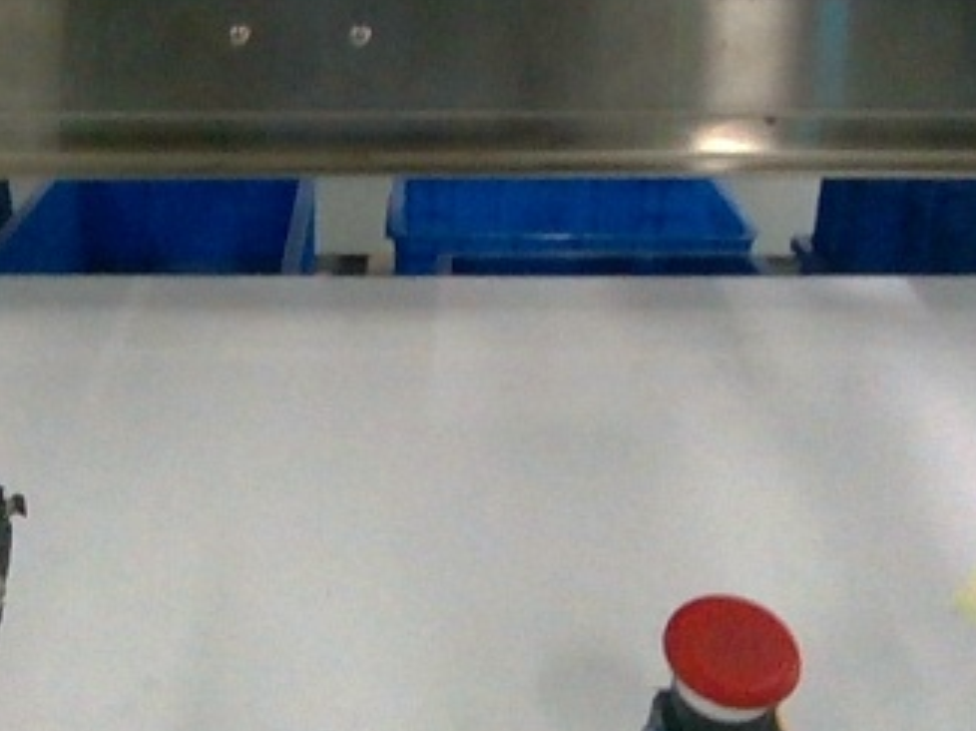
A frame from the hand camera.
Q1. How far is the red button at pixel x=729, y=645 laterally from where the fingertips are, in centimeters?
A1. 8.3 cm right

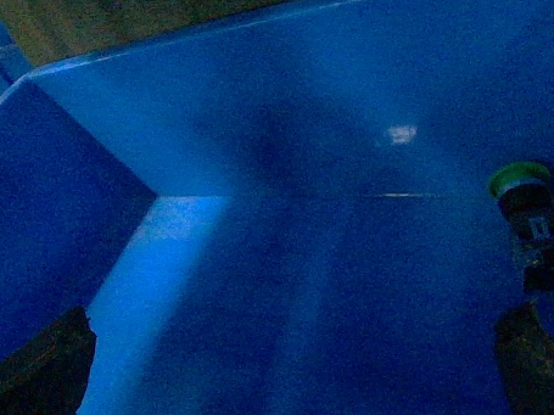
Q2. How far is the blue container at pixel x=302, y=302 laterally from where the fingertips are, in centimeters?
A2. 3.0 cm right

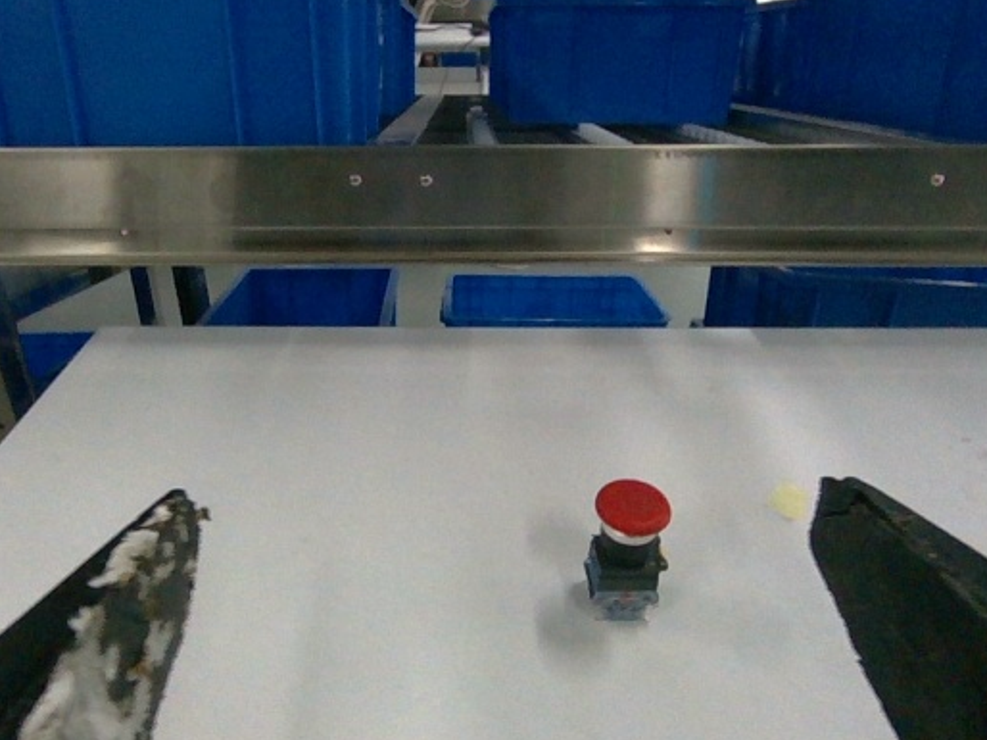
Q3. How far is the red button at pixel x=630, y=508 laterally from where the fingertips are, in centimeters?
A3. 8.6 cm right

